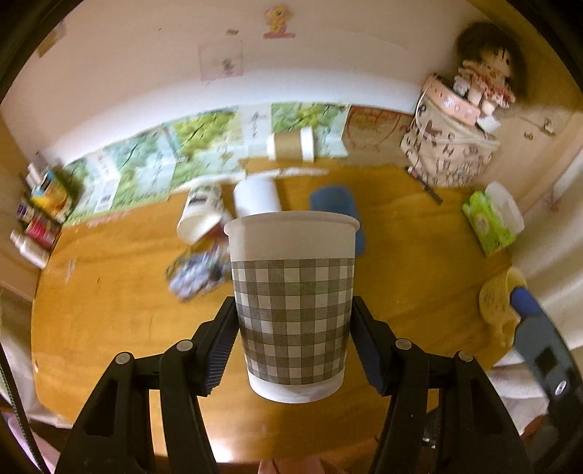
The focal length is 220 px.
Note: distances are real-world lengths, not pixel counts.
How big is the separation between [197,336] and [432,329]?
13.42 inches

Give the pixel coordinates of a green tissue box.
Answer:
(490,222)

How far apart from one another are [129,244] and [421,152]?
60.2 cm

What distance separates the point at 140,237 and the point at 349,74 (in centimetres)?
47.2

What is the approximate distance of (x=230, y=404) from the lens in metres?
0.228

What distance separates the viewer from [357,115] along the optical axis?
1.295ft

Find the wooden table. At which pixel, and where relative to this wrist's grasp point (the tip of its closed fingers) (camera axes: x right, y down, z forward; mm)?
(109, 310), offset (-299, 74, 135)

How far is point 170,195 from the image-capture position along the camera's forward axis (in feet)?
1.214

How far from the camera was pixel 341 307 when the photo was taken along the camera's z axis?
0.094 meters

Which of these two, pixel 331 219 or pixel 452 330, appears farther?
pixel 452 330

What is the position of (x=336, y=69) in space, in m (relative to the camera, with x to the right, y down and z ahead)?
(0.078, -0.305, 0.296)

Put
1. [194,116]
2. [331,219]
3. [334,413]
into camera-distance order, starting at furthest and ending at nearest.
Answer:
1. [194,116]
2. [334,413]
3. [331,219]

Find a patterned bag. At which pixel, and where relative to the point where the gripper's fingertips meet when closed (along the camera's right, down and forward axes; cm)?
[448,150], offset (30.0, -21.5, 19.2)

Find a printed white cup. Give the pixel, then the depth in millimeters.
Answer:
(200, 213), 274 millimeters

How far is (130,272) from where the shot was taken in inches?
11.76

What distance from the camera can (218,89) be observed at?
30.1cm

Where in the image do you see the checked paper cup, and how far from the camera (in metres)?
[292, 303], 0.085 metres

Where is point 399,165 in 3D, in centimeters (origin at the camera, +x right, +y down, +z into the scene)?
(23.8, -17.5, 43.5)

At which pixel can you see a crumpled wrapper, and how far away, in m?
[197, 270], 0.245 m

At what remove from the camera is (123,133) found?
0.309m

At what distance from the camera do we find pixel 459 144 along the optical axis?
0.302 metres

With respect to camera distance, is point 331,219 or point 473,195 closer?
point 331,219

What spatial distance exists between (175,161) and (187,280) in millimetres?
301
